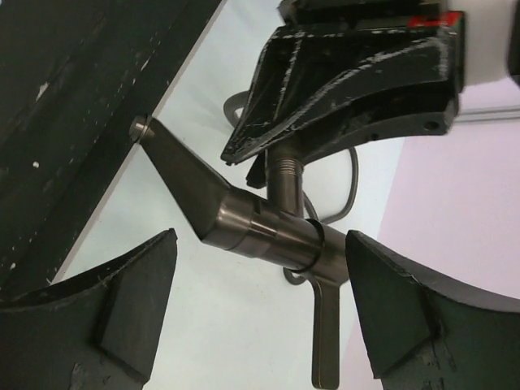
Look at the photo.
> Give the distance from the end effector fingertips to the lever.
2.4 cm.
